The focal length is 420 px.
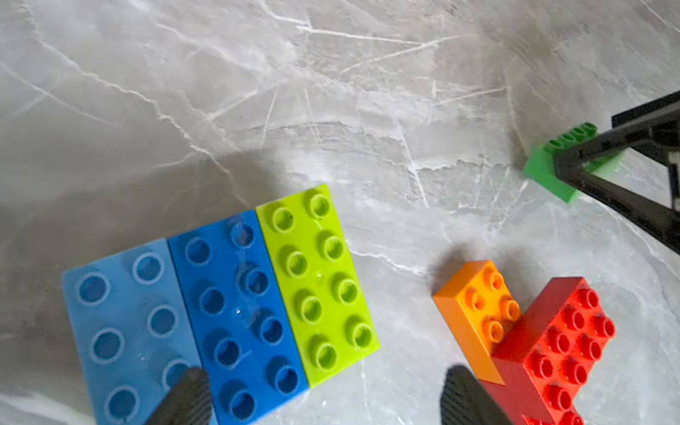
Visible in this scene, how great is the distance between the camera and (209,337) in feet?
0.474

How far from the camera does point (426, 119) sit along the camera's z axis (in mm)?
252

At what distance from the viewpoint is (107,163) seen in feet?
0.558

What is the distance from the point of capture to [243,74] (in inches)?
7.96

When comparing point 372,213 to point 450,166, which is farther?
point 450,166

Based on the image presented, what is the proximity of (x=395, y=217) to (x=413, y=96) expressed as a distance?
0.236ft

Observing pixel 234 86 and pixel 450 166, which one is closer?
pixel 234 86

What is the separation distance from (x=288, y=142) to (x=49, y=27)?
11.3 cm

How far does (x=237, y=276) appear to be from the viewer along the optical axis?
0.494ft

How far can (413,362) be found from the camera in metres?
0.224

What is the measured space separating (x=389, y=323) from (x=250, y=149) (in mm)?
106

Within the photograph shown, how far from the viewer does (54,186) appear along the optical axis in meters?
0.161

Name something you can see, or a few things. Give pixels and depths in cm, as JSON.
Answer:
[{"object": "lime brick", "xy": [322, 283], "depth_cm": 16.5}, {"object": "pale blue brick", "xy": [123, 322], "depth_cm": 13.2}, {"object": "dark blue brick", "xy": [240, 316], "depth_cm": 14.9}]

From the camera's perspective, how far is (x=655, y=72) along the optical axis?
38.3 cm

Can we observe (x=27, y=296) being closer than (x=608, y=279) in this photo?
Yes

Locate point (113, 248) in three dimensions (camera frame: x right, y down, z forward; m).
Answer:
(-0.090, 0.013, 0.168)

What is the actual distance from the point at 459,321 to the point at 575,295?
0.202 ft

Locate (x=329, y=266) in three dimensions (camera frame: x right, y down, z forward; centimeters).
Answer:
(-0.4, 1.9, 16.7)
